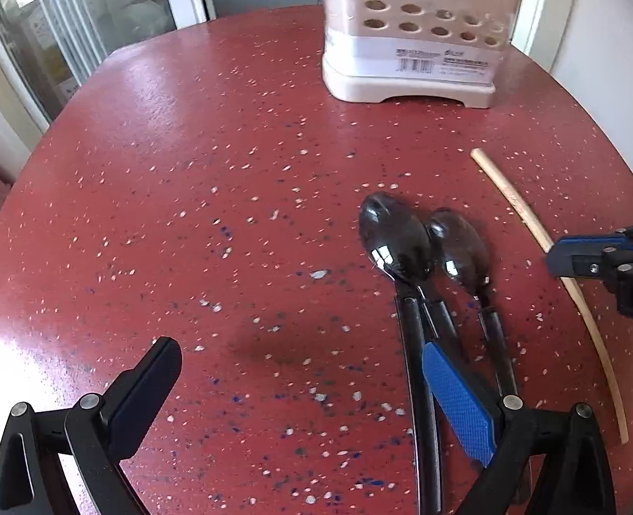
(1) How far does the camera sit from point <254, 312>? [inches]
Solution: 5.2 in
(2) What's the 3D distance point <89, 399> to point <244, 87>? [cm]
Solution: 25.8 cm
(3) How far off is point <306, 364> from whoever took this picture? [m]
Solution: 0.119 m
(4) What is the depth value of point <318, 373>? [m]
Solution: 0.117 m
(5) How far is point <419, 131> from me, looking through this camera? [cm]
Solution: 18.8 cm
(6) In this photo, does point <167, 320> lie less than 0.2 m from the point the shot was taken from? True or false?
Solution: true
